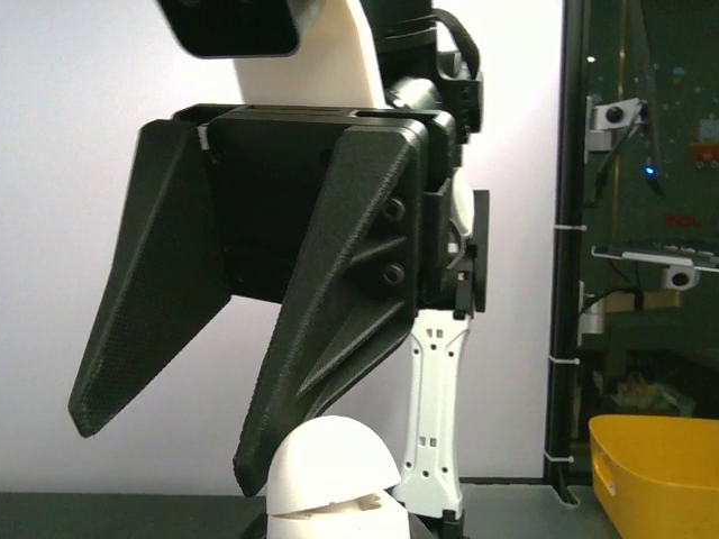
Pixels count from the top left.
Out of pixel (666, 346) and pixel (5, 367), which one is the farther away? Reply in plain English.
Pixel (666, 346) is more distant.
So which is further, pixel (197, 190) or pixel (551, 299)? Reply in plain English.
Pixel (551, 299) is further away.
At what distance from the camera does pixel (169, 80) appear? Roughly is fine. Reply in plain English.
743 mm from the camera.
What's the depth to pixel (47, 330)? Roughly is fine. Reply in plain English.
Its depth is about 777 mm.
Need depth of pixel (680, 439) from the camera. Roughly is fine. Reply in plain English.
Pixel (680, 439) sits about 751 mm away.
